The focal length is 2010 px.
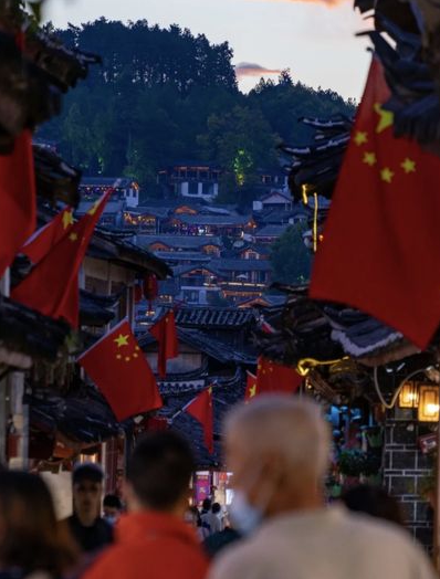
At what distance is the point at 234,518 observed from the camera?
242 inches

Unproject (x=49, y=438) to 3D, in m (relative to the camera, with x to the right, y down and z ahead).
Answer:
(-2.68, 2.33, 31.54)

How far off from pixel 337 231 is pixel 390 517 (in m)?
4.29

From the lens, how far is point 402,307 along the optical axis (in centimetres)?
1370

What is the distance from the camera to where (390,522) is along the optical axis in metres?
9.86

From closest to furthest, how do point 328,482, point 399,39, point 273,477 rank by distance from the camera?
point 273,477, point 399,39, point 328,482

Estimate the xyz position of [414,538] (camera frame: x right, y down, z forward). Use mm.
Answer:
(2536, 3258, 26305)

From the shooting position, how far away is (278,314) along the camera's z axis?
35975 millimetres

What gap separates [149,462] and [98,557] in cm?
42

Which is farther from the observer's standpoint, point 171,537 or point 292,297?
point 292,297

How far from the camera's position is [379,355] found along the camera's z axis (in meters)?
20.8

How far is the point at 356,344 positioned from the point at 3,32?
11.4 meters

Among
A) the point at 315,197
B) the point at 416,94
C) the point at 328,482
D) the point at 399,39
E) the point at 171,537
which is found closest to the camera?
the point at 171,537

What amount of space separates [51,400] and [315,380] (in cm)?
750

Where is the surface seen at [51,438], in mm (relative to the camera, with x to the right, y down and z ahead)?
(-2648, 2336, 31587)

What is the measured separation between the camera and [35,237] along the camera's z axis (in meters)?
23.7

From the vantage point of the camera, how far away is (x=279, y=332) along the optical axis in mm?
35629

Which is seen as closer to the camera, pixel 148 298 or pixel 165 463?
pixel 165 463

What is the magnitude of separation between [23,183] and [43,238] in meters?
7.88

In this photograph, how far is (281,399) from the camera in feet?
19.8

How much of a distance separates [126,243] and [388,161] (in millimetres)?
30934

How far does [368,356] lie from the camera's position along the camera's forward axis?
21.2m

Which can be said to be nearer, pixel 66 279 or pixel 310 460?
pixel 310 460
